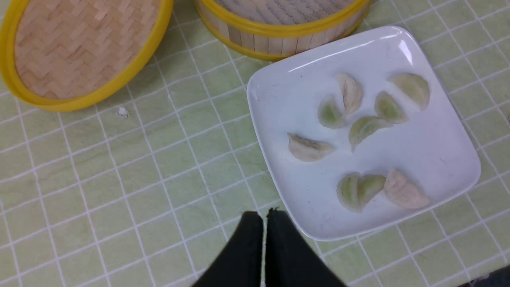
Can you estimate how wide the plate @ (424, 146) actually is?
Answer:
23.9 centimetres
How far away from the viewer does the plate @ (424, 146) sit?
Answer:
44.4 centimetres
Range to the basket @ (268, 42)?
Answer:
44.6 centimetres
